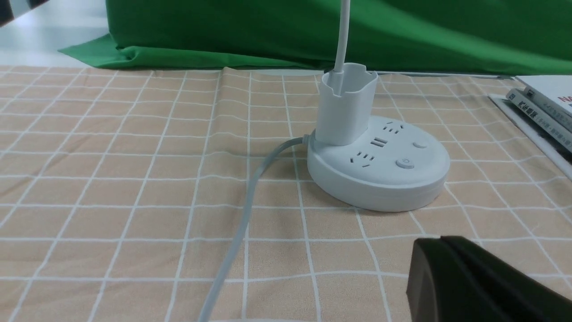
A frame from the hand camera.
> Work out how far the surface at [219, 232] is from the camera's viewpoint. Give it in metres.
0.323 meters.
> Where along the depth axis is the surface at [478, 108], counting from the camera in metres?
0.530 meters.
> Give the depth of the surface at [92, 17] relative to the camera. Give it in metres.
0.748 meters.
